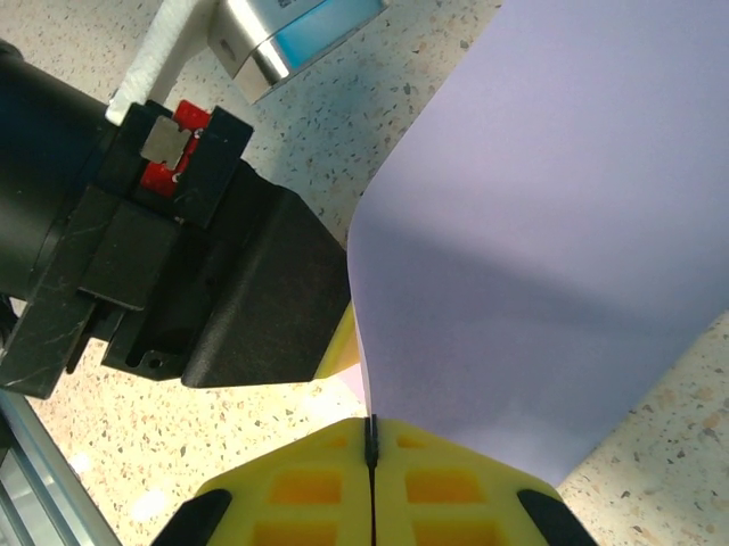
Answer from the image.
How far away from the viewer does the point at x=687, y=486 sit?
Roughly 120 mm

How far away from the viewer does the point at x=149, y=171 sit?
Roughly 89 mm

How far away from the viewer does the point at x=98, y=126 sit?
Roughly 102 mm

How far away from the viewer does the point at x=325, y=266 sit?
Roughly 128 mm

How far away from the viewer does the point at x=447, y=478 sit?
Roughly 70 mm

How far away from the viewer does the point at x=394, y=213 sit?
Roughly 173 mm

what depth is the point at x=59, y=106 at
Roughly 99 mm

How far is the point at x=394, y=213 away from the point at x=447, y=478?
Roughly 118 mm

